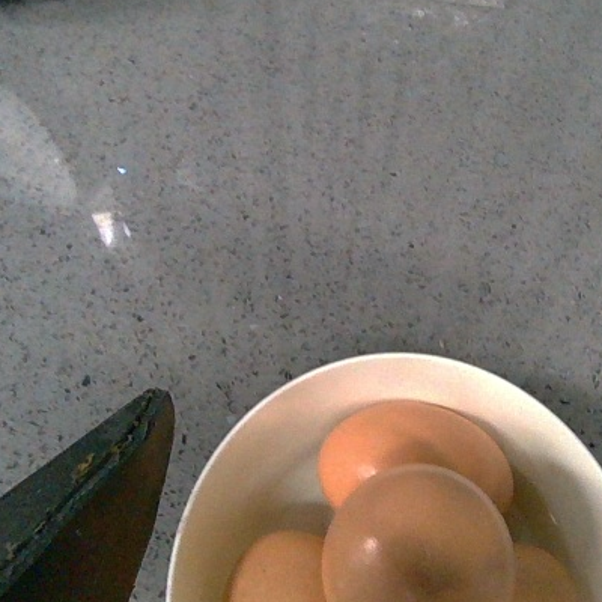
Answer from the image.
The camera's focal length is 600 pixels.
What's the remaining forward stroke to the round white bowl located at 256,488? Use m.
Roughly 0.038 meters
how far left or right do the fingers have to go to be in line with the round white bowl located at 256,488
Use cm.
3.6 centimeters left
